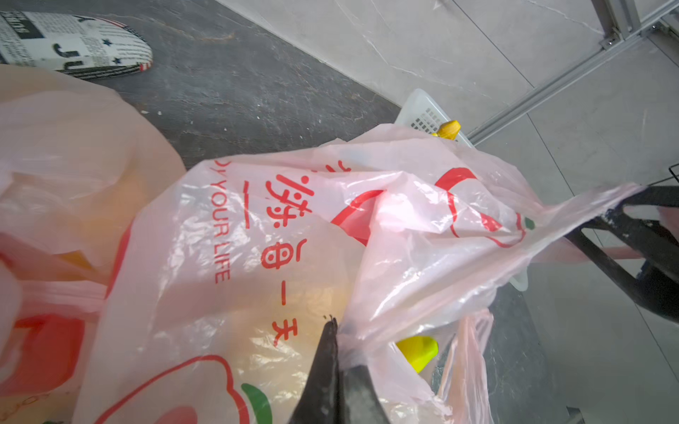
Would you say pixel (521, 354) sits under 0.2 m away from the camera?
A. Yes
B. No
B
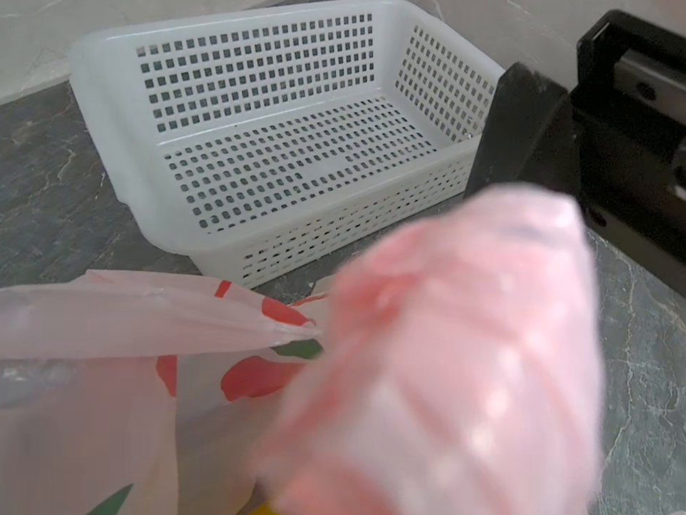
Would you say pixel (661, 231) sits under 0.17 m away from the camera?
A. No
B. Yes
B
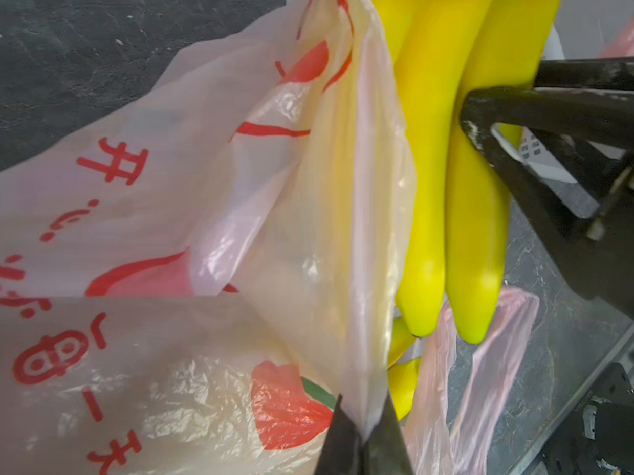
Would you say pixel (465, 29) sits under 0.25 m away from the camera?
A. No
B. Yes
B
